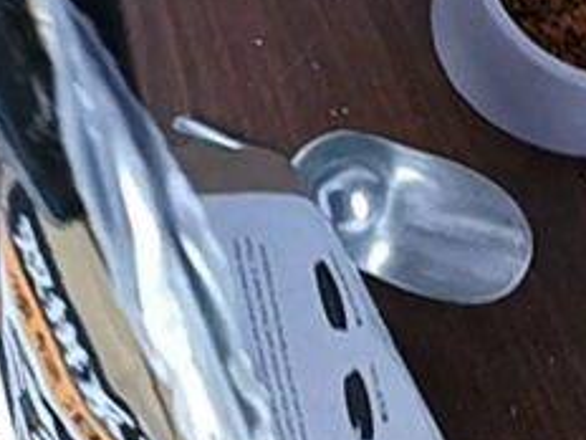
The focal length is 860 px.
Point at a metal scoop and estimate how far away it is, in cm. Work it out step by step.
Pixel: (428, 226)
Endpoints: (383, 281), (434, 155)
Apparent size = √((434 − 383)² + (281 − 155)²) = 136 px
Physical size ≈ 5.8 cm
Depth = focal length × physical size / apparent size = 860 × 5.8 / 136 = 36.7 cm
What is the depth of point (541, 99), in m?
0.392
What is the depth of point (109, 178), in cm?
8.4
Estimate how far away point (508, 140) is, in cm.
41.9
